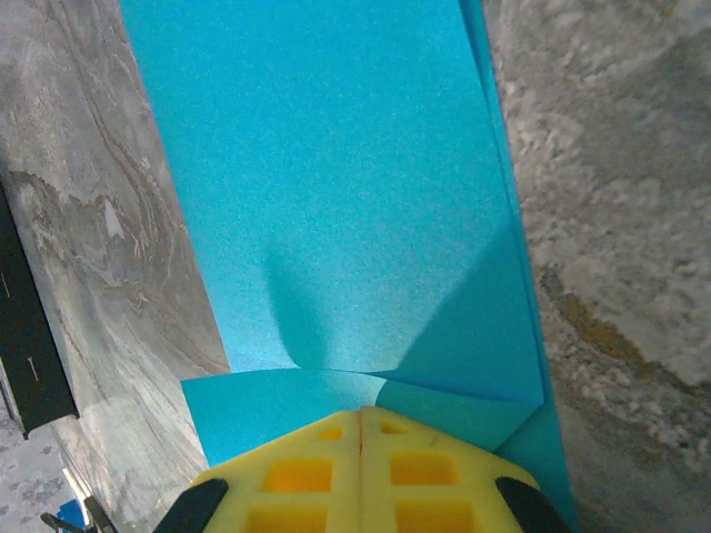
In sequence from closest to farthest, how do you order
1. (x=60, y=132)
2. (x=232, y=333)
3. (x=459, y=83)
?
(x=459, y=83)
(x=232, y=333)
(x=60, y=132)

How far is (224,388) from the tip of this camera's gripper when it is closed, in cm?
6.0

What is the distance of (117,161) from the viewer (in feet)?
0.551

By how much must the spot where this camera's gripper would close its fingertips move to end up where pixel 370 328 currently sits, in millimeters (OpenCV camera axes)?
(2, -23, -7)

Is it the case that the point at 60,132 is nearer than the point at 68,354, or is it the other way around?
the point at 60,132

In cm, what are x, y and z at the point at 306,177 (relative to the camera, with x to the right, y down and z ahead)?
(-1.0, -1.8, 8.8)

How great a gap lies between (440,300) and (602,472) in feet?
0.109

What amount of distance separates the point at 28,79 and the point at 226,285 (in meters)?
0.211

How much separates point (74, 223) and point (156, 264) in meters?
0.115

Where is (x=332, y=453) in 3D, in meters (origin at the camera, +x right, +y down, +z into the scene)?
(-0.004, 0.031, 0.072)

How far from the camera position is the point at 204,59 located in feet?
0.344

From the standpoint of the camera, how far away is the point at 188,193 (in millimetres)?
128

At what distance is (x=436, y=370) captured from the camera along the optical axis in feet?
0.251

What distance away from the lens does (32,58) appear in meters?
0.220

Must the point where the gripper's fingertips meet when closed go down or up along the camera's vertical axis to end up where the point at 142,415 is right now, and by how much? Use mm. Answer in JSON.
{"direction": "down", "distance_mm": 46}

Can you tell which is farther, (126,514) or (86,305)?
(126,514)

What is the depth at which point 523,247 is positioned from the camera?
60 mm

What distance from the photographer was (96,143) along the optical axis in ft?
0.594

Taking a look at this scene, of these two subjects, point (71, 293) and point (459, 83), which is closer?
point (459, 83)

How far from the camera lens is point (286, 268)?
0.101 m

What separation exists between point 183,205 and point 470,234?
97mm

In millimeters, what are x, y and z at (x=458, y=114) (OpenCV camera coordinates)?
(15, -22, 62)

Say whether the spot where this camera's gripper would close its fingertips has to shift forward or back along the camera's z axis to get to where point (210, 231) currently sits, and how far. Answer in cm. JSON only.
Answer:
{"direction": "forward", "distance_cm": 3.0}

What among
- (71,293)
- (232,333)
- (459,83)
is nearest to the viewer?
(459,83)

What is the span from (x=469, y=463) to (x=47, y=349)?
45.3 centimetres

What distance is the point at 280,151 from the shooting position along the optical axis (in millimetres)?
92
